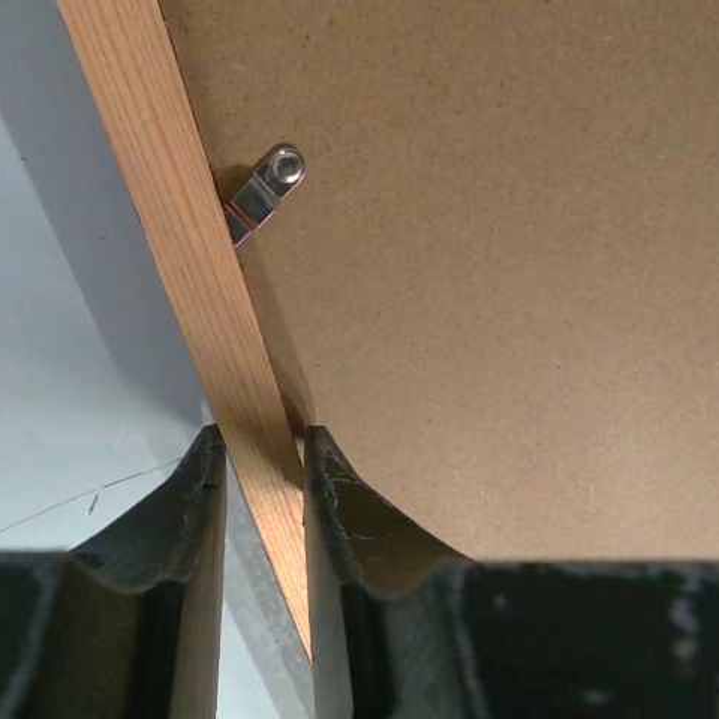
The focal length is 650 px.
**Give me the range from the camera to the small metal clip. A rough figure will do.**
12 cm.

